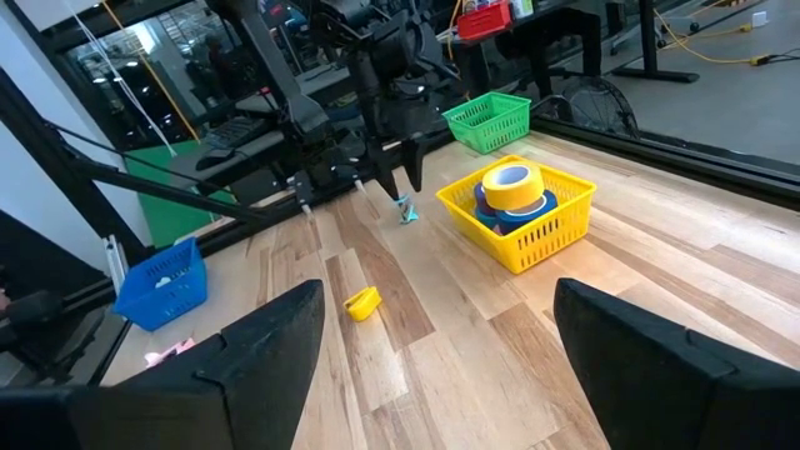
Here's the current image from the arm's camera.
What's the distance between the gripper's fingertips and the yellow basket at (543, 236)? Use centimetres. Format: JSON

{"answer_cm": 30.1}

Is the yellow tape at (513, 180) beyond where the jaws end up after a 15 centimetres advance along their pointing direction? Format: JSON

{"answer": true}

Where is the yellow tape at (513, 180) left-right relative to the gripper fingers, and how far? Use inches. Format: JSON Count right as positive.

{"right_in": 4.0}

